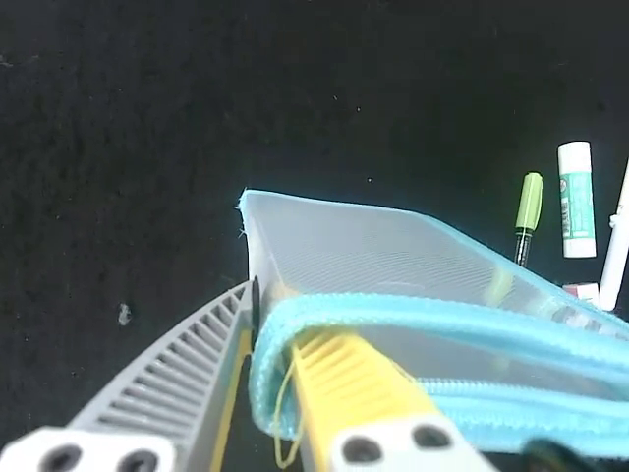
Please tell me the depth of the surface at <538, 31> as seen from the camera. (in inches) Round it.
about 13in
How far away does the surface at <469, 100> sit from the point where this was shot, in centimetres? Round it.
about 33cm
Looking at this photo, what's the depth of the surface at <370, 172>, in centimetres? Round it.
about 32cm
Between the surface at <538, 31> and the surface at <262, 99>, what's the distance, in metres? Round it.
about 0.22m
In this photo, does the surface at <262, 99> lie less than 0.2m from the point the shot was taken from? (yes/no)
no
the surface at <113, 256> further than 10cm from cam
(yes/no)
yes
